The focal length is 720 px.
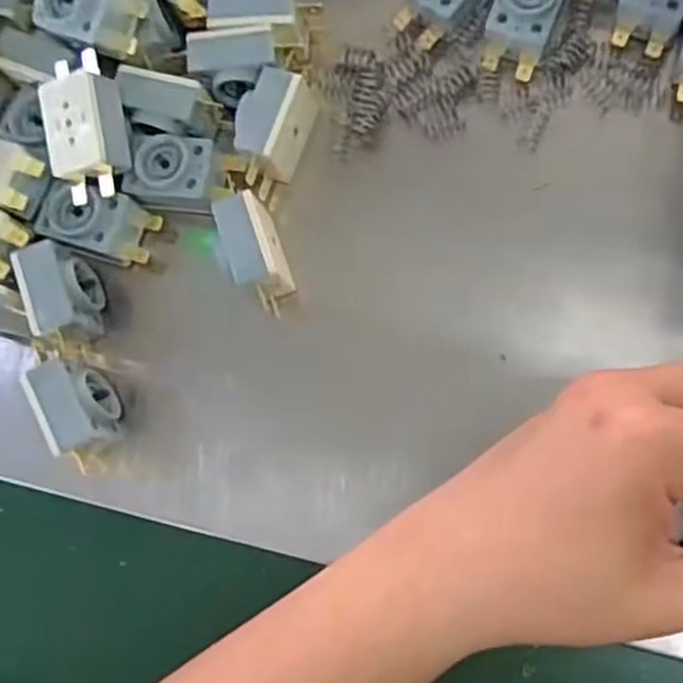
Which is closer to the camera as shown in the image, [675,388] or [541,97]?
[675,388]

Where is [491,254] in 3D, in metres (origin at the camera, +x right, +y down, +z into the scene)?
(0.065, -0.037, 0.307)

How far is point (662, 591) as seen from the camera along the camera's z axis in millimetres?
205

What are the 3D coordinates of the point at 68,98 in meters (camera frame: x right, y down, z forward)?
(-0.106, -0.095, 0.309)

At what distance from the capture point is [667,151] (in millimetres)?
296

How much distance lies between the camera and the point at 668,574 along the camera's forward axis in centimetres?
20.5

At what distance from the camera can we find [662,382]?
207 mm

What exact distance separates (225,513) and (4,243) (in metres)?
0.141

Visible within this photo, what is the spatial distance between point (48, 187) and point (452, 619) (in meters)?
0.236

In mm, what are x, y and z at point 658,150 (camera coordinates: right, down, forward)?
(135, -81, 297)

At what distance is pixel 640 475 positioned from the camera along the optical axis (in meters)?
0.188

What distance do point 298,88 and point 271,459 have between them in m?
0.154

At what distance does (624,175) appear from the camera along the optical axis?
30.0 cm

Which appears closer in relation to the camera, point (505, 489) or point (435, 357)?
point (505, 489)

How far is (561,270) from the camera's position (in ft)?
0.988

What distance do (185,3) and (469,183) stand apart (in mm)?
144

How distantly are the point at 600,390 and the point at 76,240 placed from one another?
223 millimetres

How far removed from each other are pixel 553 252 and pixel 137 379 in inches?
7.39

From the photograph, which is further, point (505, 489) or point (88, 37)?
point (88, 37)

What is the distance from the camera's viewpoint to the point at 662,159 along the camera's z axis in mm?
297

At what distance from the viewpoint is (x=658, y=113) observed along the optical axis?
298 mm

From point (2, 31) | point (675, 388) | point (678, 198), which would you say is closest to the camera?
point (675, 388)

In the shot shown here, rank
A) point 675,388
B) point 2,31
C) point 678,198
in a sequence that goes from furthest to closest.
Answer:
point 2,31 > point 678,198 > point 675,388
